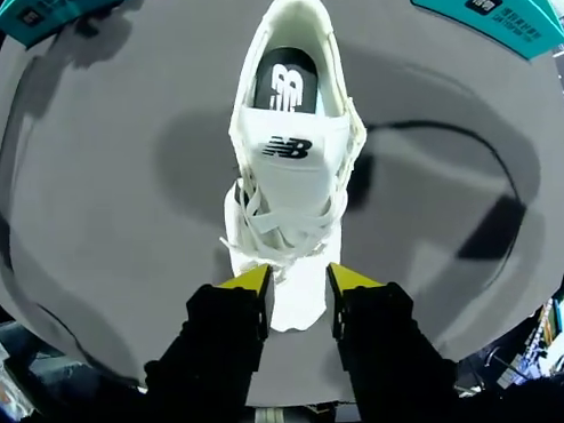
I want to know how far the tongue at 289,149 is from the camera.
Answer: About 126 mm
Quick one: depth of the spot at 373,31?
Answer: About 231 mm
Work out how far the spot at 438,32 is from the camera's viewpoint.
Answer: About 232 mm
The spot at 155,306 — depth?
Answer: About 257 mm
